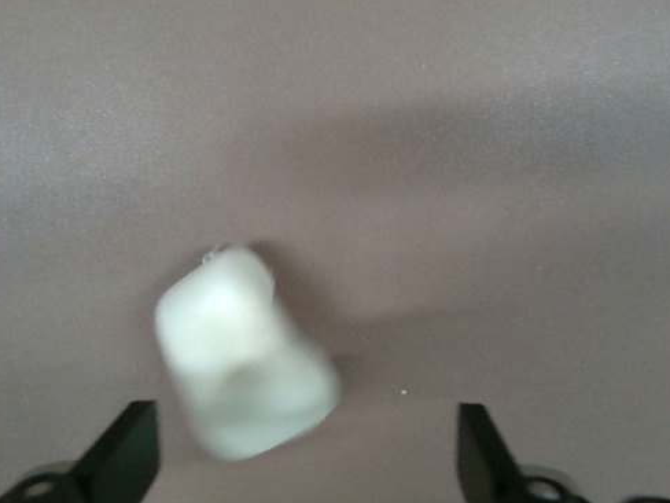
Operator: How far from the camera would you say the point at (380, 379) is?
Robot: 208 millimeters.
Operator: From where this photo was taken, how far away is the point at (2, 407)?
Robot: 203 millimeters.
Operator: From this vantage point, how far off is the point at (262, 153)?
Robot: 190 millimeters.
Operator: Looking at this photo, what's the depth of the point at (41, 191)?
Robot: 188 millimeters.
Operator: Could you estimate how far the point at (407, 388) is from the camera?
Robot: 210 millimeters.
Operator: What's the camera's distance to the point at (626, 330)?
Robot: 210 millimeters.
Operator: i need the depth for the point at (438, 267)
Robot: 201 millimeters.
